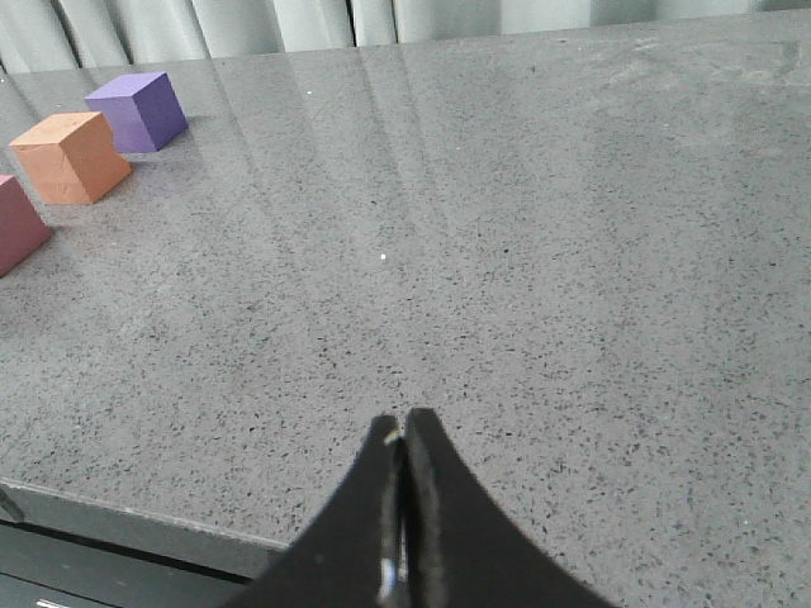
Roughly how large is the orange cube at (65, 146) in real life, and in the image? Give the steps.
True size ≈ 8.9 cm
Edge pixels: (48, 117), (97, 199)
Size in pixels = √((97 − 48)² + (199 − 117)²) = 96 px
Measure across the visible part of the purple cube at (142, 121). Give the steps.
True size ≈ 8.5 cm
Edge pixels: (120, 76), (156, 148)
Size in pixels = √((156 − 120)² + (148 − 76)²) = 80 px
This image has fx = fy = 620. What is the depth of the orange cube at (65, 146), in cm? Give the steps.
Distance from the camera = focal length × true size ÷ size in pixels = 620 × 8.9 ÷ 96 = 57.5 cm
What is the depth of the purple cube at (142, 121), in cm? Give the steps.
Distance from the camera = focal length × true size ÷ size in pixels = 620 × 8.5 ÷ 80 = 65.9 cm
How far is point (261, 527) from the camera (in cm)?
27.9
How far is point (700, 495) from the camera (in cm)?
25.4
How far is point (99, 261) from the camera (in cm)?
48.8
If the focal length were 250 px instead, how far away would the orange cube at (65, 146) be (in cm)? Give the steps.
Distance from the camera = focal length × true size ÷ size in pixels = 250 × 8.9 ÷ 96 = 23.2 cm
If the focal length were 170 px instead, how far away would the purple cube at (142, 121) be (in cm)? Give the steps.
Distance from the camera = focal length × true size ÷ size in pixels = 170 × 8.5 ÷ 80 = 18.1 cm
